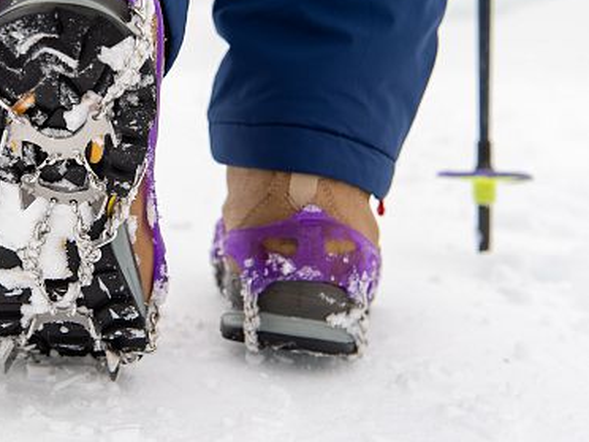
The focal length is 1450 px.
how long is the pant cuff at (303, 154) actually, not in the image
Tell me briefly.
13.7 centimetres end to end.

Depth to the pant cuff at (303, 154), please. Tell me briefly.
Somewhere near 106.1 centimetres.

